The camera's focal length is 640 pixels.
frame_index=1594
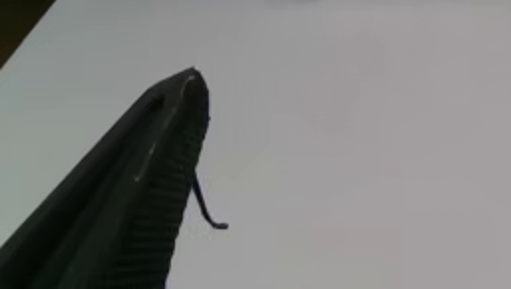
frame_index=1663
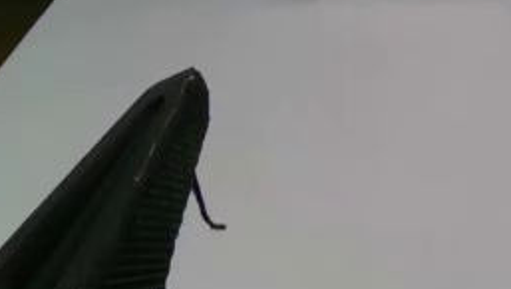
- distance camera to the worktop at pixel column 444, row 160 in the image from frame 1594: 34 cm
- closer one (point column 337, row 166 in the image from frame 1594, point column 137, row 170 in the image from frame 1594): point column 137, row 170 in the image from frame 1594
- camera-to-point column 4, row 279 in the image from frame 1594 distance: 8 cm
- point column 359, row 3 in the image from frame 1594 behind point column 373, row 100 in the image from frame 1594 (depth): 8 cm
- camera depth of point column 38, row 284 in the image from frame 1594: 9 cm
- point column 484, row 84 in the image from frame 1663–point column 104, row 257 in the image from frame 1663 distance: 33 cm
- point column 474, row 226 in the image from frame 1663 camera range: 30 cm
